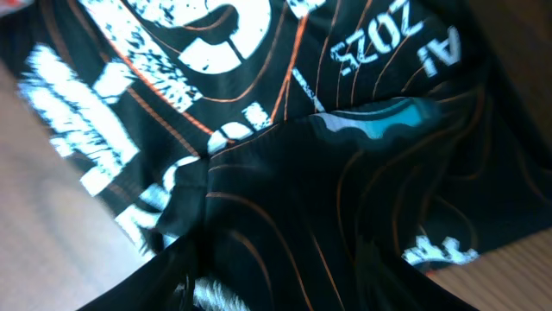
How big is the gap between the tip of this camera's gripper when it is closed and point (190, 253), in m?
0.027

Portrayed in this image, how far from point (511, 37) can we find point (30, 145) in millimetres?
243

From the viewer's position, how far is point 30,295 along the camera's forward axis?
7.03 inches

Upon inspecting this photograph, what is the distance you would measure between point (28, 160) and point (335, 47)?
178 millimetres

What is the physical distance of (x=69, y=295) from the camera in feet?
0.572

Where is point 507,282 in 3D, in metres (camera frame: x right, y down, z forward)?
(0.114, 0.062, 0.134)

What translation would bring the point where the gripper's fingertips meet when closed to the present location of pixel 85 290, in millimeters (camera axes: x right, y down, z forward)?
(-116, 50, 77)

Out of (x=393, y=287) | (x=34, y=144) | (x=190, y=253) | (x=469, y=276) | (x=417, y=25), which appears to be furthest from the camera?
(x=34, y=144)

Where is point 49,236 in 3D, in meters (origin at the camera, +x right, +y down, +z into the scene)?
(-0.135, 0.050, 0.167)

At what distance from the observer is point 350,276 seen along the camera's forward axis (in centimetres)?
10.7

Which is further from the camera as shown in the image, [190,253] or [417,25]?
[417,25]

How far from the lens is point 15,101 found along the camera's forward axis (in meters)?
0.153

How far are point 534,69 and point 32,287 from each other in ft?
0.967

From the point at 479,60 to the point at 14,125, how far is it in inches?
9.29

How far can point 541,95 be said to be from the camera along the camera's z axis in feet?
0.383

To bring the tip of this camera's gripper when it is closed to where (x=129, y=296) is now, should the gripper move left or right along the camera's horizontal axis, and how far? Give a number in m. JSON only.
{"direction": "left", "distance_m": 0.030}

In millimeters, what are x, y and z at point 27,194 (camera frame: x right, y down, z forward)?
(-146, 24, 164)

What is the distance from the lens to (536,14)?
0.111 m

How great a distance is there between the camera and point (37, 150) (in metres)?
0.157

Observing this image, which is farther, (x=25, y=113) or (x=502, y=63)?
(x=25, y=113)

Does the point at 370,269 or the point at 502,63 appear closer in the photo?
the point at 370,269

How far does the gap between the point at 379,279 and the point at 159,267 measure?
0.057 m

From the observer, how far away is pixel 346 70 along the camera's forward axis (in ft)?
0.385

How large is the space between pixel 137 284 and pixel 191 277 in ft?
0.104

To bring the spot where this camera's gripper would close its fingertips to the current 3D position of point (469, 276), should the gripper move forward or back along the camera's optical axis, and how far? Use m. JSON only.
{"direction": "forward", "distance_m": 0.041}

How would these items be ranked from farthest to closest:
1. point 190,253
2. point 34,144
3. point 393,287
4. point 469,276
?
point 34,144 > point 469,276 > point 190,253 > point 393,287

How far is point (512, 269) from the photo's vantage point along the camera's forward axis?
133 mm
